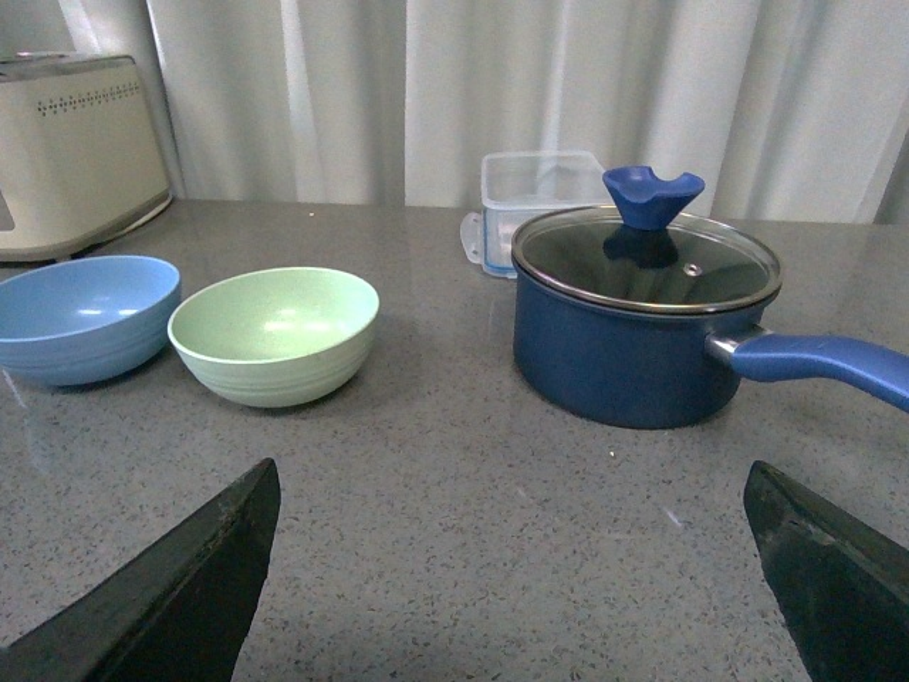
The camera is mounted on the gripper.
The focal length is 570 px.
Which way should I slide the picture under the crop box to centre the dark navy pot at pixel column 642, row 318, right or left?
Left

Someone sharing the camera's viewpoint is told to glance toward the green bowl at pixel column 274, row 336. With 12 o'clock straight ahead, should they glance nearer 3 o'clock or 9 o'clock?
9 o'clock

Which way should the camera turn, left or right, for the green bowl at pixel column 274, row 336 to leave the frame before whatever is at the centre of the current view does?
Right

